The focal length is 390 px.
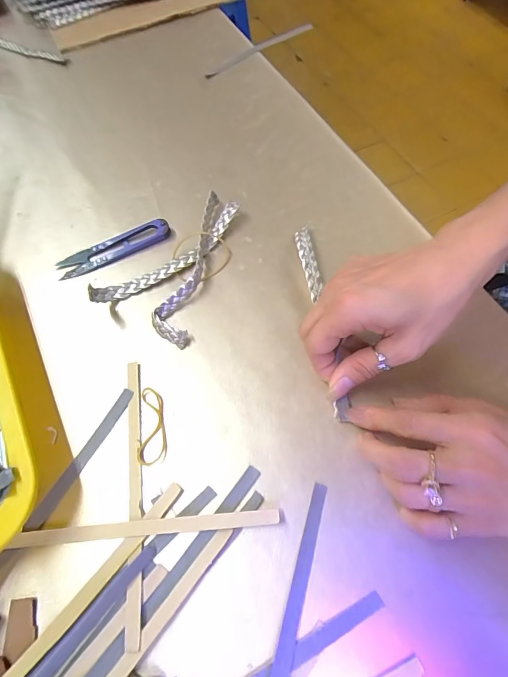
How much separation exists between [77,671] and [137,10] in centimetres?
65.8

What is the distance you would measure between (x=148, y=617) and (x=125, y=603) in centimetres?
1.6

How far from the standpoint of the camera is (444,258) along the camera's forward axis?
0.231 meters

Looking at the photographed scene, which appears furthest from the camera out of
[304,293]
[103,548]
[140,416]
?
[304,293]

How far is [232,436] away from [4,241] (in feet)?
0.888

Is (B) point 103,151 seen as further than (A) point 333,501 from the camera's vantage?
Yes

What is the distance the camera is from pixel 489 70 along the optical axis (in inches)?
58.92

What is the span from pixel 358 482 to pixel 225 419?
9.9 cm

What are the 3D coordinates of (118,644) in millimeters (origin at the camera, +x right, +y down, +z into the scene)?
(-75, 170, 216)

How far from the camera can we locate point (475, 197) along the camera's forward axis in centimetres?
135.6

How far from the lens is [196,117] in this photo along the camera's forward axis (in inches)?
16.44

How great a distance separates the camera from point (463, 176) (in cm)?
137.8

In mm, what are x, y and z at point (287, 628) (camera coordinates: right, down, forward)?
(19, 167, 223)

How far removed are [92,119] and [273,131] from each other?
19.9 centimetres

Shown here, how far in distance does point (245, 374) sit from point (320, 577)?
138 millimetres

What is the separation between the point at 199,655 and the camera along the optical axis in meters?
0.220

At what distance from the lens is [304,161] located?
37.9 cm

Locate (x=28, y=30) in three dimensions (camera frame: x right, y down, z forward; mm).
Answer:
(-284, -388, 489)

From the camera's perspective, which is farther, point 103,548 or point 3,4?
point 3,4

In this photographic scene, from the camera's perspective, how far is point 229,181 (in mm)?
371

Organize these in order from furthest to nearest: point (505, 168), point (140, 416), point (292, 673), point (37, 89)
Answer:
point (505, 168) → point (37, 89) → point (140, 416) → point (292, 673)

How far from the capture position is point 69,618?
0.732ft
